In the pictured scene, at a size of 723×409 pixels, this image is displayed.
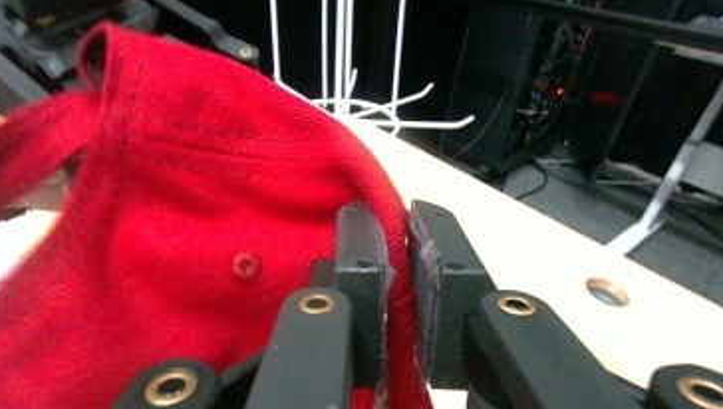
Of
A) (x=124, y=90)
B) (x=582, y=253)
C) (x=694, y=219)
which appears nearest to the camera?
(x=124, y=90)

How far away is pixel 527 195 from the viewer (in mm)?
1864

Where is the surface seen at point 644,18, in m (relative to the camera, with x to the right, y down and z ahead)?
(0.651, -0.427, 1.020)

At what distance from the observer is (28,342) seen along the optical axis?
0.12 m

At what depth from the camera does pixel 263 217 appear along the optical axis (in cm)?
12.5

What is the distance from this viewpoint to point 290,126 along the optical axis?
0.12m

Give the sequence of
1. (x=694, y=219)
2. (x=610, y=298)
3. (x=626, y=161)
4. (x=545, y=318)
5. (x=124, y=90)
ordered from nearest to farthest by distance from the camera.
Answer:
(x=545, y=318) → (x=124, y=90) → (x=610, y=298) → (x=694, y=219) → (x=626, y=161)

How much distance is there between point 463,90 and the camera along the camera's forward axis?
1.78 m

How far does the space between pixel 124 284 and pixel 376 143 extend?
698 mm

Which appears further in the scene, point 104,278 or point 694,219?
point 694,219

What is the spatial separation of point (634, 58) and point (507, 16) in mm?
469

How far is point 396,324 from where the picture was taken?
93 millimetres

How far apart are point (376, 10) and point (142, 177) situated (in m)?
1.62

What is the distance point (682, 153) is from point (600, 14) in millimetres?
728

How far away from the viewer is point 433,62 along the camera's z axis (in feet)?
5.31

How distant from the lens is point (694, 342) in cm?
46.2

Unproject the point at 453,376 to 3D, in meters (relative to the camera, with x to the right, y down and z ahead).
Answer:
(0.017, 0.032, 0.080)

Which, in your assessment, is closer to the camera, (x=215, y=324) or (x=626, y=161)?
(x=215, y=324)

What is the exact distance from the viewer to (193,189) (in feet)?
0.39

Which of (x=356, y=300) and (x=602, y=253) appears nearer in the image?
(x=356, y=300)

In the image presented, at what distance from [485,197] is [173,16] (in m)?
0.57

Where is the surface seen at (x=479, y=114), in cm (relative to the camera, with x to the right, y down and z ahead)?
(48.5, -37.1, 180.2)

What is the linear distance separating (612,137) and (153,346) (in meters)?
1.81
